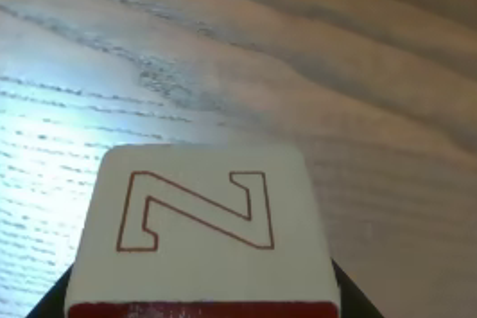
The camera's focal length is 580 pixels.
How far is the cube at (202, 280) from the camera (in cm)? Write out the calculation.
True span ≈ 3.0 cm
Endpoints: (70, 280), (334, 280)
Span in the image = 334 − 70 = 264 px
Depth = focal length × true span ÷ span in the image = 580 × 3.0 ÷ 264 = 6.6 cm
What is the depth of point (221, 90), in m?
0.17
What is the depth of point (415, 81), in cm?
16.3
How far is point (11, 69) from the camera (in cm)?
16.9
